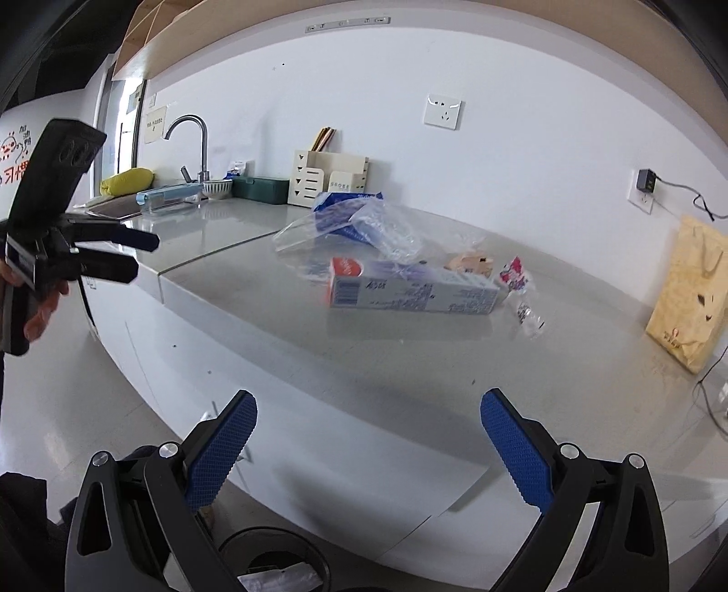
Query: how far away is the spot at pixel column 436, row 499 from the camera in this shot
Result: It's roughly 27.2 cm from the lens.
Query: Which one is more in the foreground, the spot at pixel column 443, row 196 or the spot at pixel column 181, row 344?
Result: The spot at pixel column 181, row 344 is the nearer one.
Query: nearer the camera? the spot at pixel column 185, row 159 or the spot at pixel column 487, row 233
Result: The spot at pixel column 487, row 233 is in front.
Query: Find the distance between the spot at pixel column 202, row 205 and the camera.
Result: It's roughly 69.8 cm from the lens.
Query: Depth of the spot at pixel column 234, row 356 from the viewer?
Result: Roughly 28.9 cm from the viewpoint.
